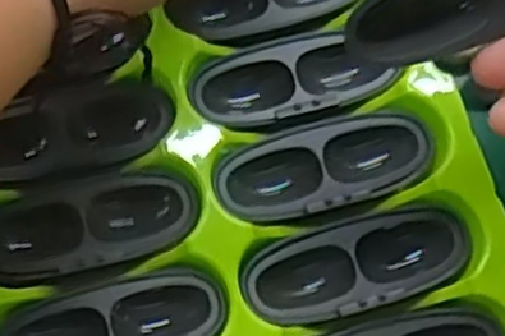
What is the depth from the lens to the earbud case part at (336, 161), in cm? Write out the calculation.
Opposite edges: (216, 194), (429, 138)
Real size across the view ~ 6.7 cm
Size in pixels = sqrt((429 - 216)**2 + (194 - 138)**2) = 220 px
Focal length ~ 840 px
Distance from the camera = focal length * real size / size in pixels = 840 * 6.7 / 220 = 25.6 cm
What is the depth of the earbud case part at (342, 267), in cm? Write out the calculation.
Opposite edges: (246, 299), (467, 233)
Real size across the view ~ 6.8 cm
Size in pixels = sqrt((467 - 246)**2 + (299 - 233)**2) = 231 px
Distance from the camera = focal length * real size / size in pixels = 840 * 6.8 / 231 = 24.7 cm
